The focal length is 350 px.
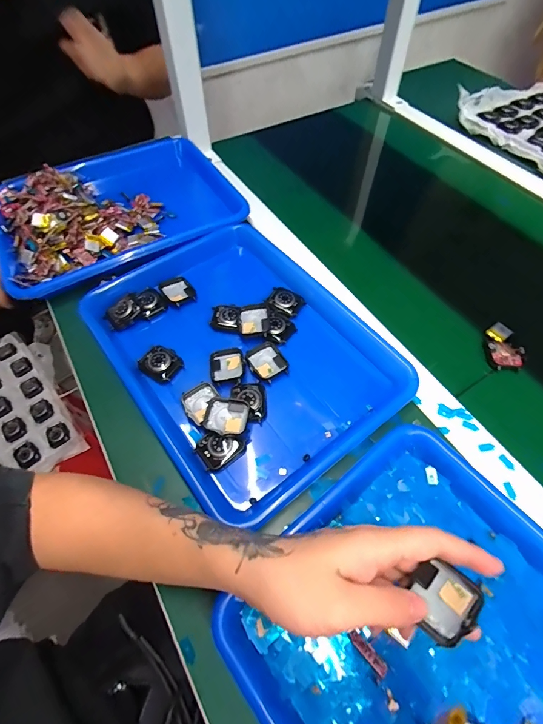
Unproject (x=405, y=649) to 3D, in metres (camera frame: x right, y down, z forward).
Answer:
(0.101, 0.217, 0.266)

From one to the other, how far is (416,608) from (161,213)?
1.784ft

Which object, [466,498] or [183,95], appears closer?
[466,498]

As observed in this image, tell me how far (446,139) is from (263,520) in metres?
0.78

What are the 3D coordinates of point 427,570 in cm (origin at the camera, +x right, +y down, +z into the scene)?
(10.2, 13.6, 22.9)

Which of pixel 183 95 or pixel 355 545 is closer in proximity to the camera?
pixel 355 545

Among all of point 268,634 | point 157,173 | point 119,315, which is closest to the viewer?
point 268,634

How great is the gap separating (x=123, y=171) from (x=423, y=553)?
664 millimetres

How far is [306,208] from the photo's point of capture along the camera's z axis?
89.4cm

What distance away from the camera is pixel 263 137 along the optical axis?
713 mm

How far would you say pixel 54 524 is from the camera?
10.93 inches

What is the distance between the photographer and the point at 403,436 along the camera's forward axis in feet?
1.08

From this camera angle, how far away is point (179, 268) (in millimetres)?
466

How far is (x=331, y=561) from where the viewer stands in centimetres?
20.7

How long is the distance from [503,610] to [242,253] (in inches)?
18.50

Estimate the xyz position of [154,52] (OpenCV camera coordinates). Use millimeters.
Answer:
(-243, -641, 730)

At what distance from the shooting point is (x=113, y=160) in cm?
57.5

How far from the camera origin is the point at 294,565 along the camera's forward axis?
8.29 inches

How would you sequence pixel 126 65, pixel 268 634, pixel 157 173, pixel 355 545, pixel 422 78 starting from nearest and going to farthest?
pixel 355 545
pixel 268 634
pixel 157 173
pixel 126 65
pixel 422 78

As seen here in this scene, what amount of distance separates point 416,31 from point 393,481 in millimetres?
1670

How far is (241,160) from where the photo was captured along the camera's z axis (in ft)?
2.37

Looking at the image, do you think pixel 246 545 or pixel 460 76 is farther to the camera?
pixel 460 76

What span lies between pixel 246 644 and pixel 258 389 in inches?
8.39
